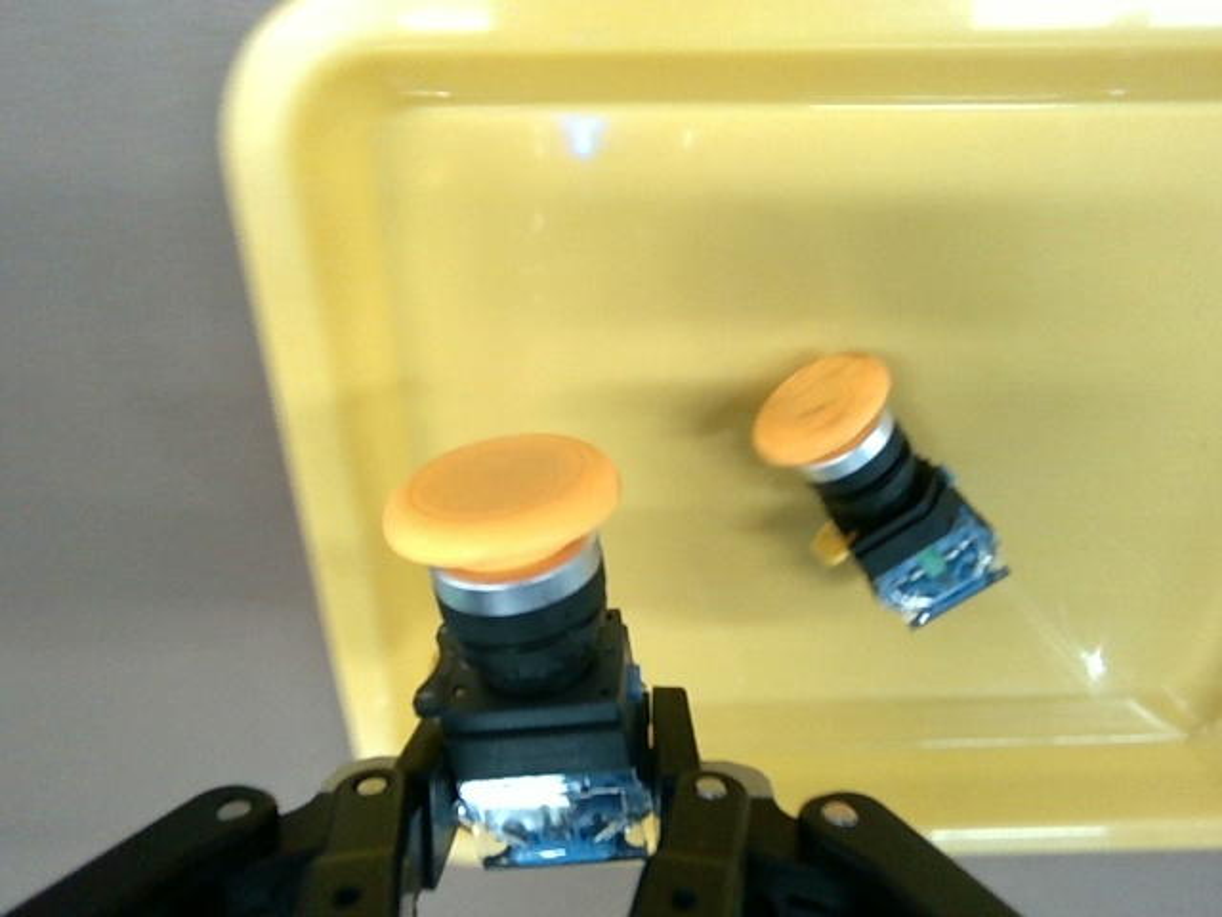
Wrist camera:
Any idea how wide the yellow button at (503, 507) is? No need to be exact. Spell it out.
forty-one millimetres

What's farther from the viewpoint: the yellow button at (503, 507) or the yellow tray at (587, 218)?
the yellow tray

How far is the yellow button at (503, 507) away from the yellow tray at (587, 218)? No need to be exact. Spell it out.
one hundred two millimetres

